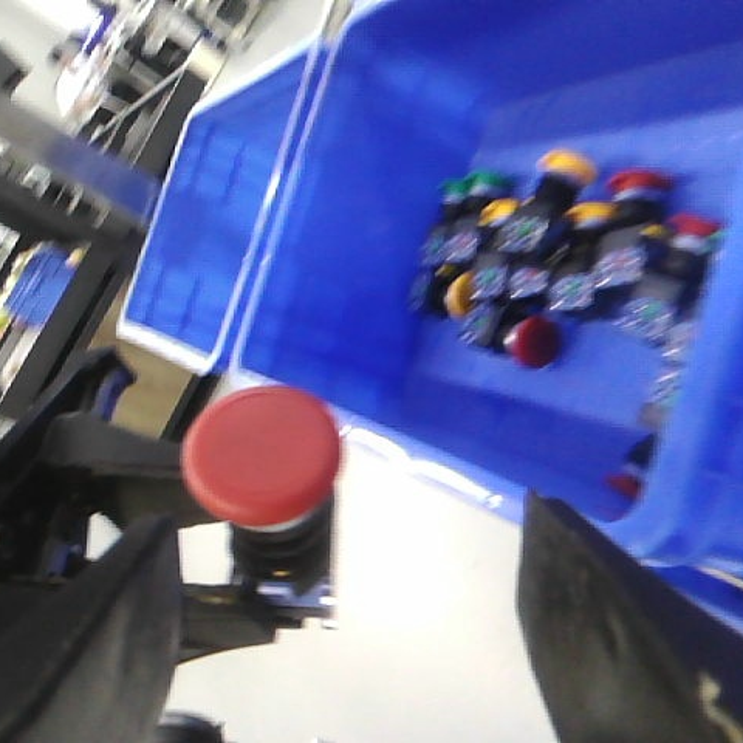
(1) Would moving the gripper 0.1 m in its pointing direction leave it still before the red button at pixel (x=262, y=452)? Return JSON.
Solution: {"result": false}
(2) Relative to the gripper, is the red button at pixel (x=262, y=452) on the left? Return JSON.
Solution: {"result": true}
